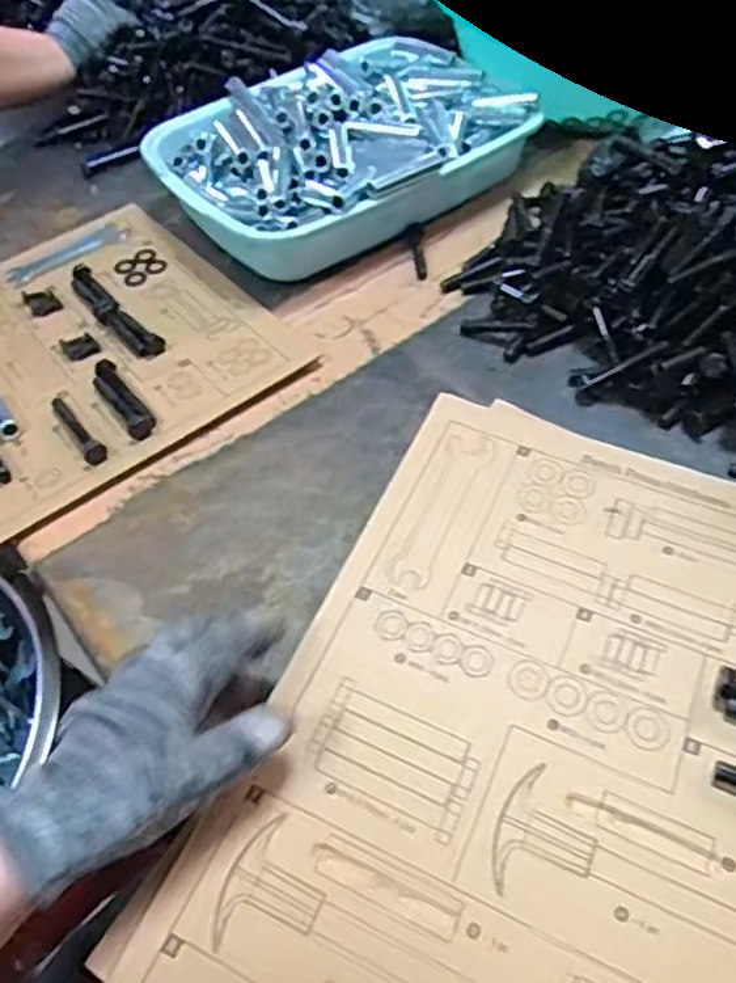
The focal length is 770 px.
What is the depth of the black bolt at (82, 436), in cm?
52.9
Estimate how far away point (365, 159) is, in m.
0.652
